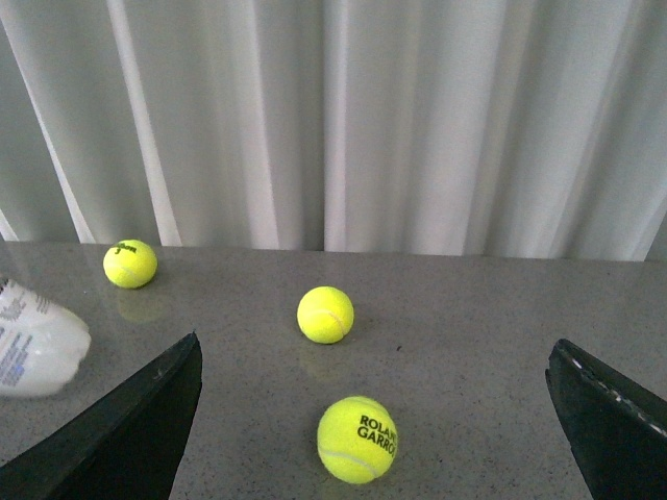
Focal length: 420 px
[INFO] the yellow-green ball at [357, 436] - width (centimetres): 7
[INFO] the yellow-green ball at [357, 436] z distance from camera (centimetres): 32
